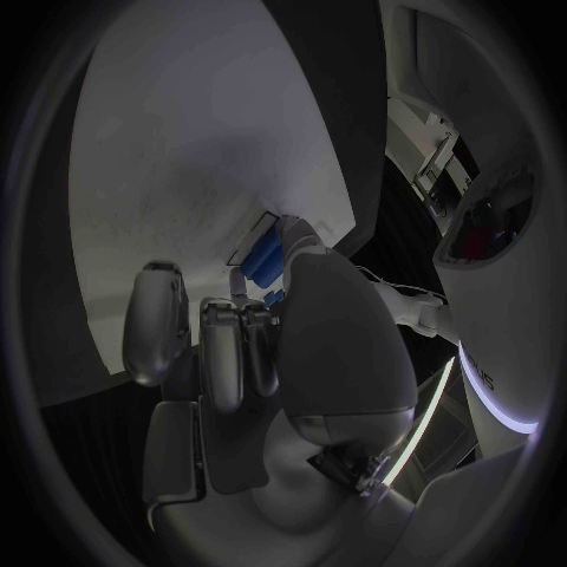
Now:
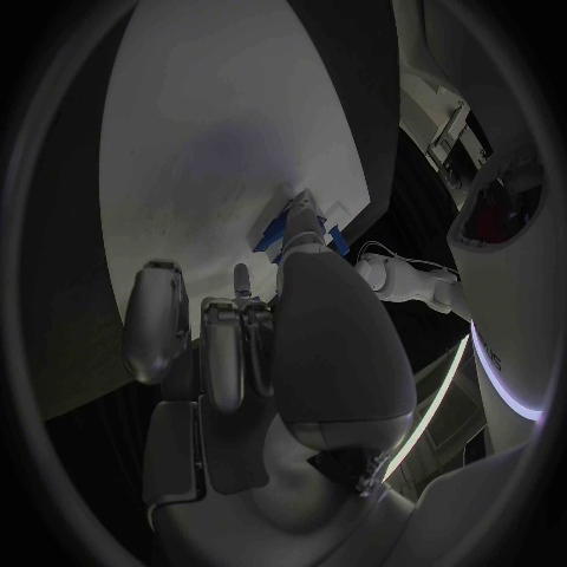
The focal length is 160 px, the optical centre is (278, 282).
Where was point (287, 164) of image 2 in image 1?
[265, 174]
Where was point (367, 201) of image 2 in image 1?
[353, 224]
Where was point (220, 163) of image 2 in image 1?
[190, 164]
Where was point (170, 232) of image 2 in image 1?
[137, 233]
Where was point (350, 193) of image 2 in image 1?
[334, 214]
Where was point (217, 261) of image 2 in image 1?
[189, 272]
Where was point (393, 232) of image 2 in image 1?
[378, 258]
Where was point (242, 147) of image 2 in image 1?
[215, 148]
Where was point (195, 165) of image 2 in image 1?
[163, 163]
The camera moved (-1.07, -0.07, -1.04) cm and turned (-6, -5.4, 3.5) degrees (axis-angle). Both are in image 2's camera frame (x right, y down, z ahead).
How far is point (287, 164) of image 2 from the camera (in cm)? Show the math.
In image 1: (265, 174)
Lens distortion: too large to triangulate
Depth by eye ≈ 10.8 cm
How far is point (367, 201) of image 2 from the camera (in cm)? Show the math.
In image 1: (353, 224)
Lens distortion: too large to triangulate
Depth by eye ≈ 28.2 cm
